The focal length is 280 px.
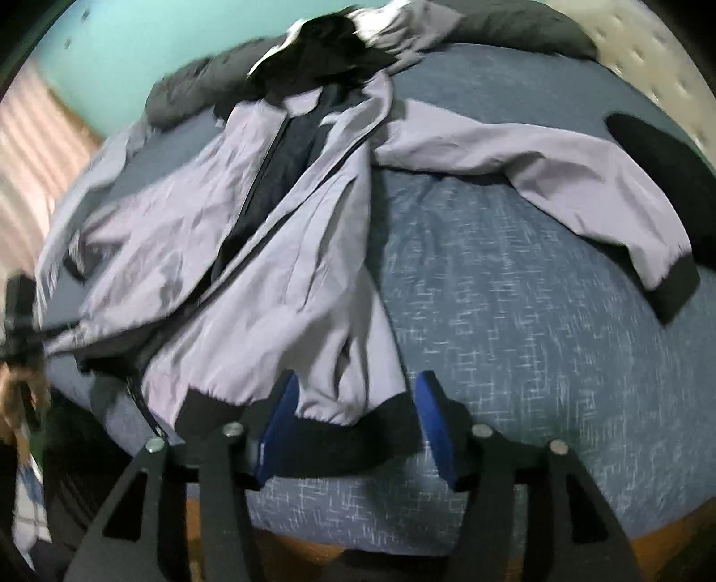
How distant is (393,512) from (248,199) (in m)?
0.378

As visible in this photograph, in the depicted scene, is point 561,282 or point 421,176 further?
point 421,176

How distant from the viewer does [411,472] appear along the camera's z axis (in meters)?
0.155

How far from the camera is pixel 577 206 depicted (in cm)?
19.8

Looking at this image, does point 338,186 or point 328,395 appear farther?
point 338,186

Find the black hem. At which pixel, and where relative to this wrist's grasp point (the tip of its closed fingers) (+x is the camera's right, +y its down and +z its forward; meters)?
(358, 425), offset (-0.001, 0.043, 0.042)

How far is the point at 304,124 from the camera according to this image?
383 mm

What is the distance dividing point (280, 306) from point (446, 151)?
235mm

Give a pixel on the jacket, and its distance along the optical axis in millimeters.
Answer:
(278, 250), 228 millimeters

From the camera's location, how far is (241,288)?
22.1 centimetres

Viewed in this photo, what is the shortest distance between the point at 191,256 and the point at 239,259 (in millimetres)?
114

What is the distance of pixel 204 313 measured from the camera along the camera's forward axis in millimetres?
233

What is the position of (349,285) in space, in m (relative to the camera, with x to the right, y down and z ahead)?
(-0.006, -0.015, 0.206)

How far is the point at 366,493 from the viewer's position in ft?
0.510

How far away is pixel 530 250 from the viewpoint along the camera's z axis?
0.205 meters

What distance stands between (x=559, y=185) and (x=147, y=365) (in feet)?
1.541

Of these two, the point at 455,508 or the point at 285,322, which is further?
the point at 285,322

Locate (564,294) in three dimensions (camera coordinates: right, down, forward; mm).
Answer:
(166, -9, 175)

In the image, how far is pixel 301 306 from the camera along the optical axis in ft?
0.649
